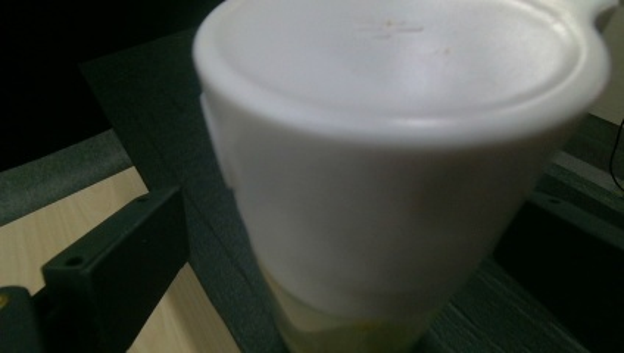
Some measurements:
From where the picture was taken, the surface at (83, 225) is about 407 mm away.
